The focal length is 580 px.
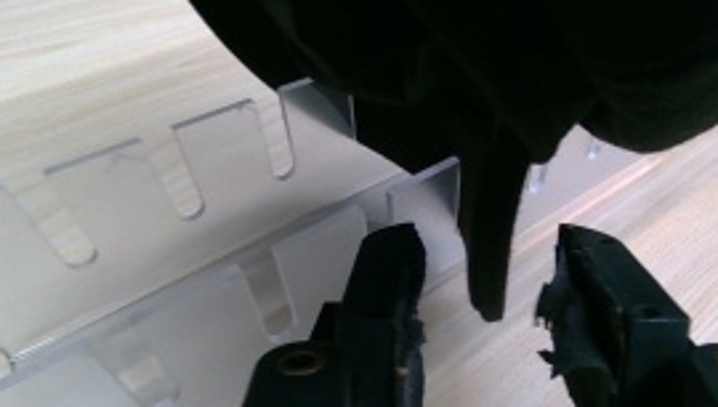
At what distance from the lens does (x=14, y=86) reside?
33.8cm

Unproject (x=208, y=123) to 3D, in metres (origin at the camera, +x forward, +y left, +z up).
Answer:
(0.201, 0.048, 0.026)

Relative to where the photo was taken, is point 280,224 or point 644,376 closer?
point 644,376

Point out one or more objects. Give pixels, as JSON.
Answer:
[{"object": "thin strap", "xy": [487, 246]}]

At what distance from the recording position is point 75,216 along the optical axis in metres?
0.19

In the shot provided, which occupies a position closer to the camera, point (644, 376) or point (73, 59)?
point (644, 376)

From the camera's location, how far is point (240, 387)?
7.32 inches

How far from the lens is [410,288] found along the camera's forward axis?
9.2cm

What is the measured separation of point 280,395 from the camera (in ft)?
0.21

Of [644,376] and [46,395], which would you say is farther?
[46,395]

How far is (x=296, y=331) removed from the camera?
18.2cm

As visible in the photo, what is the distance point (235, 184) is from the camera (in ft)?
0.73

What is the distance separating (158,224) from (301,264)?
70 mm

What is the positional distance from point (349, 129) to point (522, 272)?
3.74 inches

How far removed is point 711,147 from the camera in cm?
30.2

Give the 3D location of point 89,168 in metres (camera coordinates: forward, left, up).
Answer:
(0.188, 0.080, 0.010)

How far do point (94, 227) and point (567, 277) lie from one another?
158mm

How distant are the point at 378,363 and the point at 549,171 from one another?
183mm
